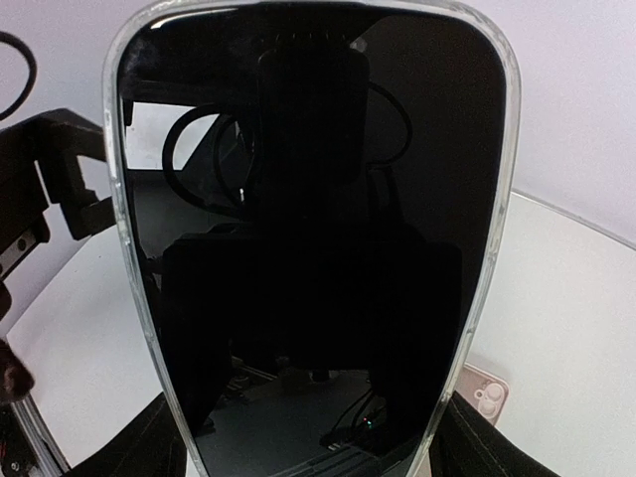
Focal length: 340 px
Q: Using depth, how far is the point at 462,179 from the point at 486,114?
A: 1.4 centimeters
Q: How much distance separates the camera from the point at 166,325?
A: 7.2 centimeters
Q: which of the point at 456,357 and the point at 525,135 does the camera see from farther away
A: the point at 525,135
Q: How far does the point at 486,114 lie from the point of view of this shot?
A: 5.7 centimeters
